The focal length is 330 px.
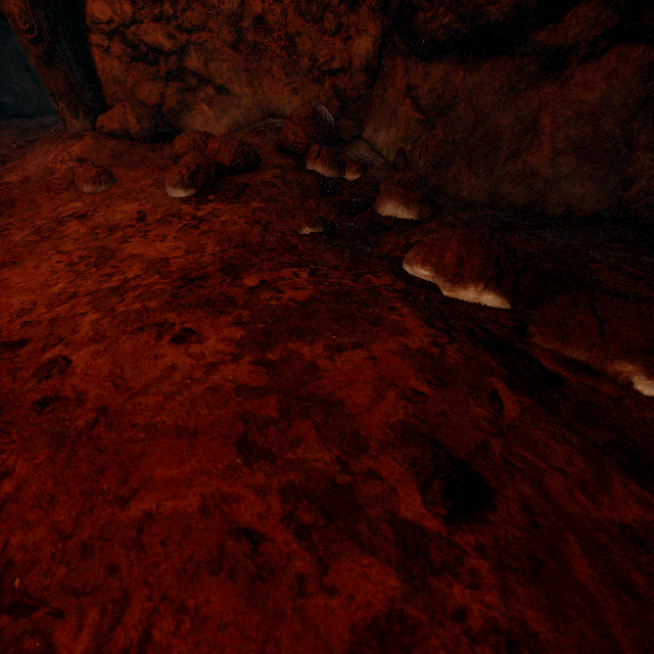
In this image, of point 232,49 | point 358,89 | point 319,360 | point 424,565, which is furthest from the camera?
point 232,49

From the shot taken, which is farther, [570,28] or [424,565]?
[570,28]

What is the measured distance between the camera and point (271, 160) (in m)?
1.82

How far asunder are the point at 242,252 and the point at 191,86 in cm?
201

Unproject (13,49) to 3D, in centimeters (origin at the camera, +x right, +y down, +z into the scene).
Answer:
(-358, -317, 374)

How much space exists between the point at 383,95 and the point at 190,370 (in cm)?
193

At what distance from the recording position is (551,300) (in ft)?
2.76

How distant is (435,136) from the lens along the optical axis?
1.66 metres

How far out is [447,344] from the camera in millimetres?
747

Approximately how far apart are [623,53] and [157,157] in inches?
93.1

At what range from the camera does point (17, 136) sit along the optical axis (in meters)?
3.03

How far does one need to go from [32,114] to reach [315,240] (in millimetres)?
5257

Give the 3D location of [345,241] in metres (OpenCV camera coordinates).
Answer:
(0.08, -0.34, 1.31)

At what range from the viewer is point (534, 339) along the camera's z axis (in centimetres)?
79

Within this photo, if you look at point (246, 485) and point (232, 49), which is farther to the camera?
point (232, 49)

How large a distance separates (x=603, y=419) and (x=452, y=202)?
1.34m

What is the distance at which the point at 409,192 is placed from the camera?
1483mm

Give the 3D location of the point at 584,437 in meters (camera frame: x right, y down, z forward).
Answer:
(0.45, 0.19, 0.57)

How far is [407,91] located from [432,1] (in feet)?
1.13

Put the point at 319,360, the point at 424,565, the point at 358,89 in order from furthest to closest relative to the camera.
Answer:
the point at 358,89, the point at 319,360, the point at 424,565

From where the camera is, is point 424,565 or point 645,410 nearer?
point 424,565

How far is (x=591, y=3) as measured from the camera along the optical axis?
1.22 metres

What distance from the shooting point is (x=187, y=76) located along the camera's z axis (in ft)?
7.60
